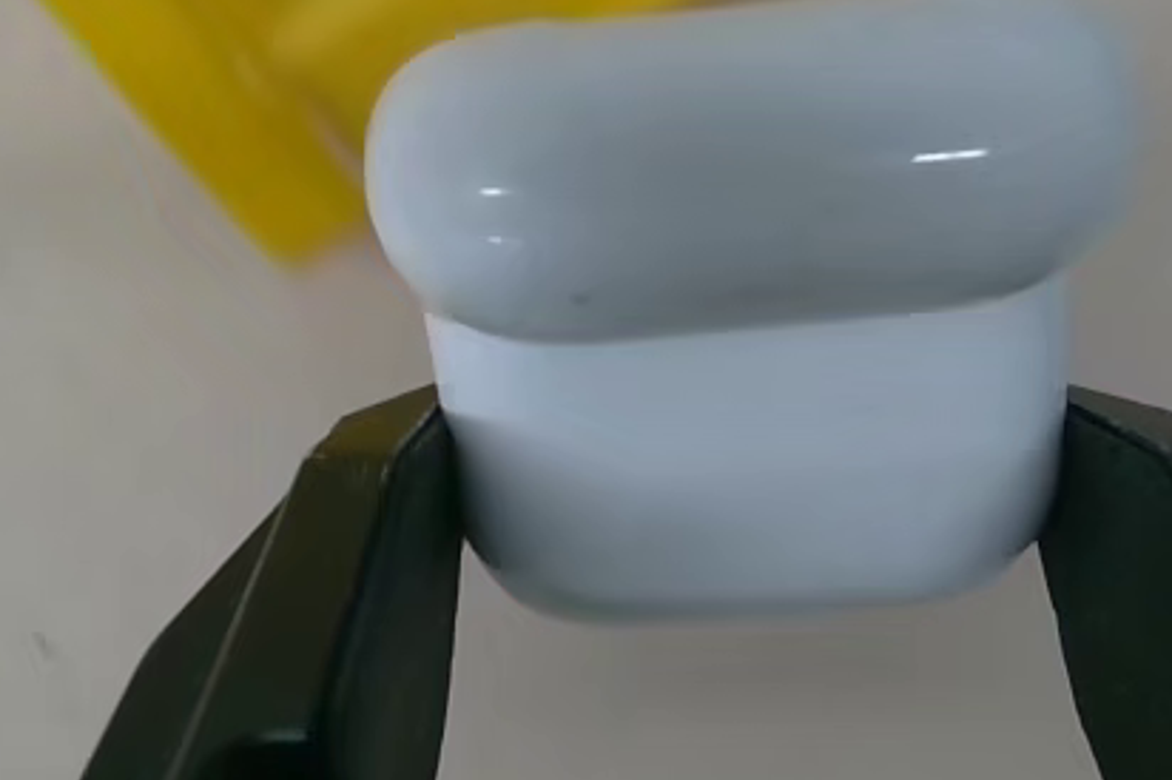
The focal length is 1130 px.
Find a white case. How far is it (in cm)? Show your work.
Location: (755, 303)
Opposite edges: (427, 338), (1059, 281)
Size in pixels = sqrt((1059 - 427)**2 + (338 - 281)**2) = 635 px
Actual size ~ 4.7 cm
Depth = focal length * actual size / size in pixels = 1130 * 4.7 / 635 = 8.4 cm
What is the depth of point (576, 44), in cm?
7.6
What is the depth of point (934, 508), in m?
0.09
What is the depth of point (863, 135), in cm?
7.2
